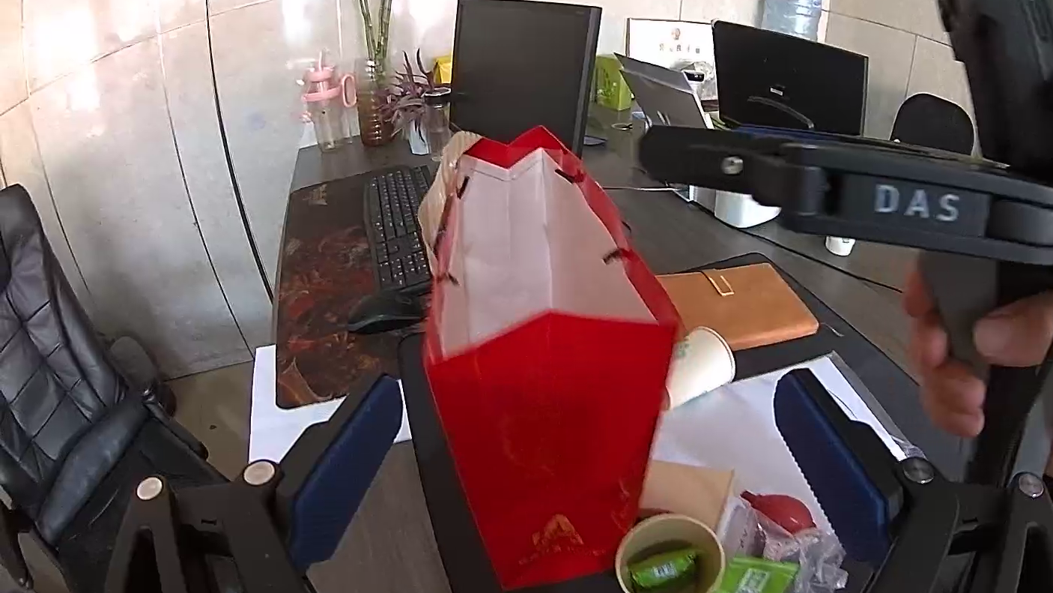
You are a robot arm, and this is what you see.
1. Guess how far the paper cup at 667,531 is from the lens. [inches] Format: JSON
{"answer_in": 11.1}
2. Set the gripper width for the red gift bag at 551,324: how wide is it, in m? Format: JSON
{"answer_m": 0.095}
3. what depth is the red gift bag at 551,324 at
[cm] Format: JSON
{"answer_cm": 17.3}
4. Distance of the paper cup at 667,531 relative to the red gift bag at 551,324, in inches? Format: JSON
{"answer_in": 8.7}
